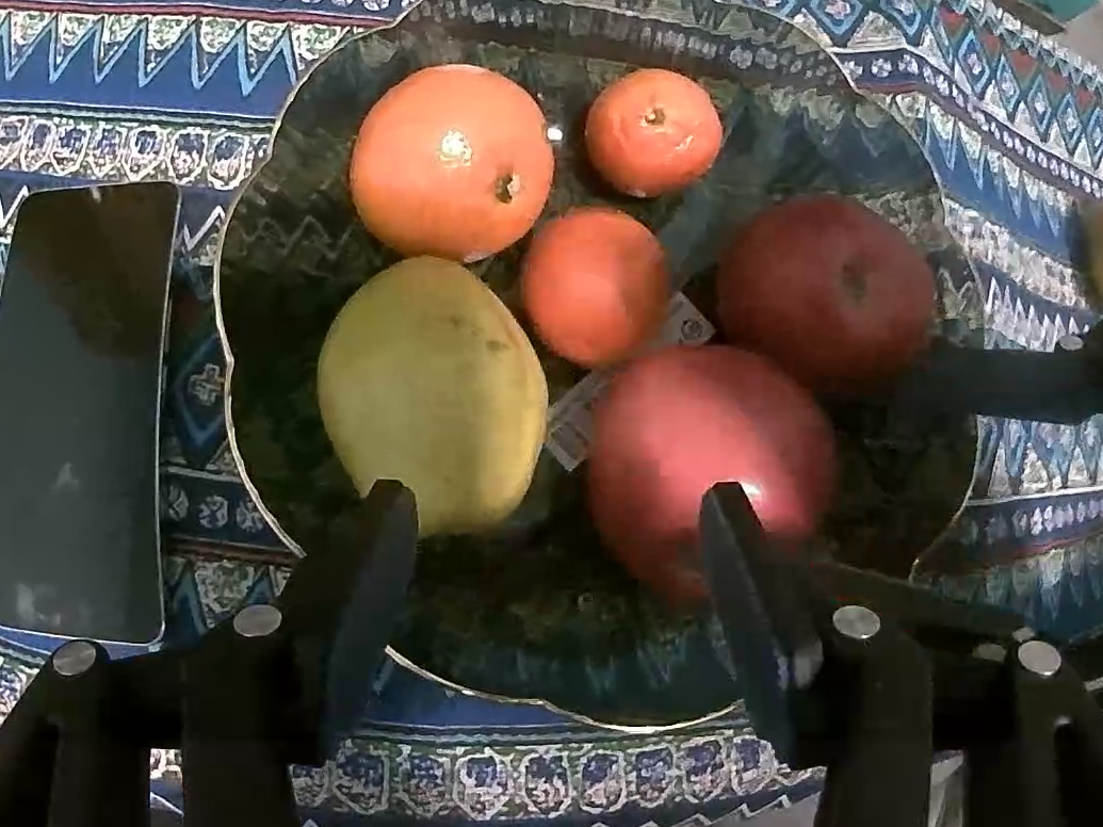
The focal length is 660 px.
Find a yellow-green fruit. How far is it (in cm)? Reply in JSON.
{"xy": [430, 378], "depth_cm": 15.2}
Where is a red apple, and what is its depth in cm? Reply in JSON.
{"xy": [684, 422], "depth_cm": 15.7}
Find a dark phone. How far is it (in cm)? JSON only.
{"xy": [80, 330], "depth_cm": 18.3}
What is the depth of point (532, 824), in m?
0.159
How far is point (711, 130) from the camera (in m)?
0.213
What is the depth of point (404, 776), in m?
0.157
